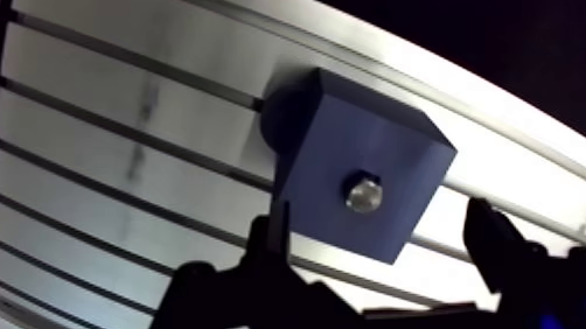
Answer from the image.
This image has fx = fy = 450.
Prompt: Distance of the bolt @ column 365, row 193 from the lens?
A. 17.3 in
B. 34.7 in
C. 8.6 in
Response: C

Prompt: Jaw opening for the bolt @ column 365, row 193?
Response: 0.7 in

